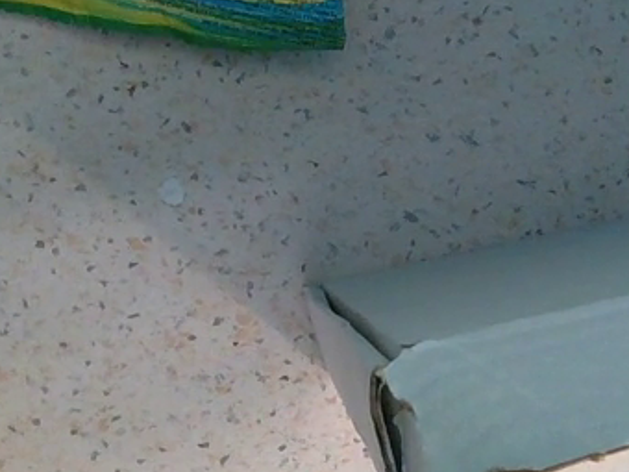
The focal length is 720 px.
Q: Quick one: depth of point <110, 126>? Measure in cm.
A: 22.3
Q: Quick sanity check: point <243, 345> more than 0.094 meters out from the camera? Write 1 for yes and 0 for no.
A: 1
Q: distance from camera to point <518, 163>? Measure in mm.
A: 230
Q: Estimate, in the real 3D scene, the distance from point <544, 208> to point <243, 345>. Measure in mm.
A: 106
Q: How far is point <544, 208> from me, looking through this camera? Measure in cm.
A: 23.0
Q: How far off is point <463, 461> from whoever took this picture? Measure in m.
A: 0.086
